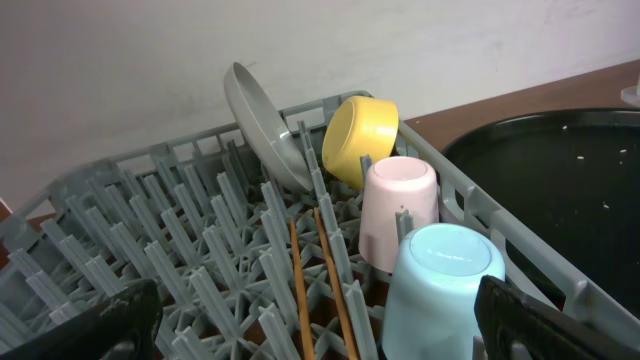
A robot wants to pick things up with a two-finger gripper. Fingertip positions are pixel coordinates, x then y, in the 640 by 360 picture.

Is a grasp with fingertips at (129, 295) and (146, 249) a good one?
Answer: No

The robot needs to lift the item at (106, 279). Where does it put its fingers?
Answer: [[92, 297], [116, 270]]

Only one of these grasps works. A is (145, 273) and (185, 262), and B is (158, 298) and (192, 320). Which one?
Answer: A

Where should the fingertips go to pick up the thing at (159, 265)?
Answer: [[145, 286], [184, 252]]

